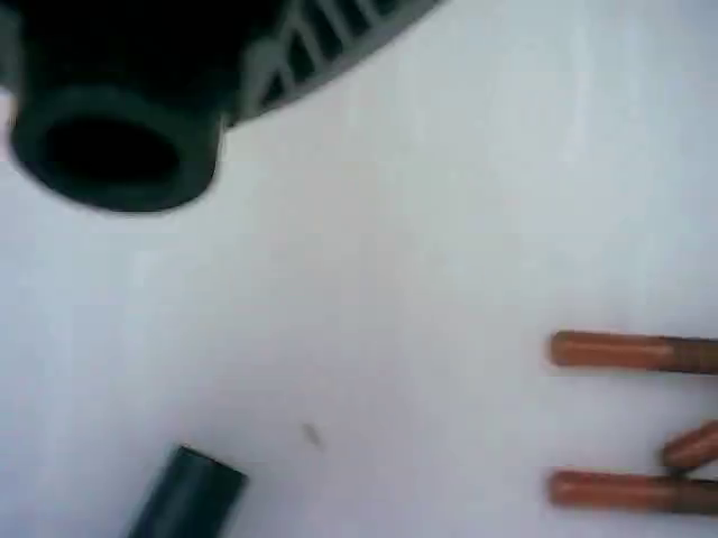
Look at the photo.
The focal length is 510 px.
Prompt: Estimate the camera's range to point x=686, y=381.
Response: The depth is 0.229 m.

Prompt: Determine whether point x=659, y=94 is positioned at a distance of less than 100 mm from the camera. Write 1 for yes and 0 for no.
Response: 0

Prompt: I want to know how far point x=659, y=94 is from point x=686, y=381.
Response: About 0.130 m, straight-line.

